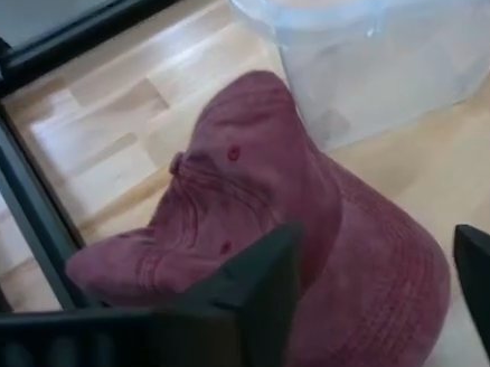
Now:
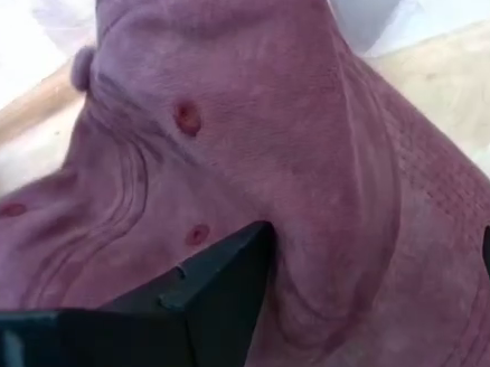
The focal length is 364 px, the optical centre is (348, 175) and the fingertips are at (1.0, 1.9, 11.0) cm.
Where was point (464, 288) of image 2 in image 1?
[385, 251]
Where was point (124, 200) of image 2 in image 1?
[183, 239]
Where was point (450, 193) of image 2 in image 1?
[374, 207]
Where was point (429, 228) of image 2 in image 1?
[360, 221]
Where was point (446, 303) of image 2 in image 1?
[375, 259]
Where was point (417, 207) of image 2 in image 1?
[352, 210]
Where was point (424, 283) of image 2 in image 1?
[359, 247]
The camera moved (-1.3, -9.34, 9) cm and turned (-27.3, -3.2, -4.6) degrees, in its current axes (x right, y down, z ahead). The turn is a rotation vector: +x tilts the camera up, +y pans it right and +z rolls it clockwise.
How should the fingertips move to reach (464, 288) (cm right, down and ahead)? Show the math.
In image 1: (385, 251)
Lens distortion: small
Without the rotation = (385, 251) rotated by (27.3, 3.2, 4.6) degrees = (408, 78)
Parallax in y = 78 - 288 = -210 px
Pixels from centre = 78 - 175 = -97 px
Depth = (focal length * move down - pixels from centre * move ahead) / parallax = (364 * (-9.34) - (-97) * 9) / (-210) = (-3399.76 - (-873)) / (-210) = -2526.76 / (-210) = 12.0 cm
Right of the camera = (x - centre x) * depth / focal length = (464 - 348) * 12.0 / 364 = 3.8 cm
Down from the camera = (y - centre y) * depth / focal length = (288 - 175) * 12.0 / 364 = 3.7 cm
From the fingertips = (right, down, depth) - fingertips = (3.8, 3.7, 12.0) - (1.0, 1.9, 11.0) = (2.8, 1.8, 1.0) cm
Between the fingers? no
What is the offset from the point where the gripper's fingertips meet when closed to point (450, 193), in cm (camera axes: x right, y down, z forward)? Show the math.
In image 1: (374, 207)
Lens distortion: small
Without the rotation = (374, 207) rotated by (27.3, 3.2, 4.6) degrees = (402, 29)
Parallax in y = 29 - 193 = -164 px
Pixels from centre = 29 - 175 = -146 px
Depth = (focal length * move down - pixels from centre * move ahead) / parallax = (364 * (-9.34) - (-146) * 9) / (-164) = (-3399.76 - (-1314)) / (-164) = -2085.76 / (-164) = 12.7 cm
Right of the camera = (x - centre x) * depth / focal length = (450 - 348) * 12.7 / 364 = 3.6 cm
Down from the camera = (y - centre y) * depth / focal length = (193 - 175) * 12.7 / 364 = 0.6 cm
From the fingertips = (right, down, depth) - fingertips = (3.6, 0.6, 12.7) - (1.0, 1.9, 11.0) = (2.6, -1.3, 1.7) cm
Between the fingers? no
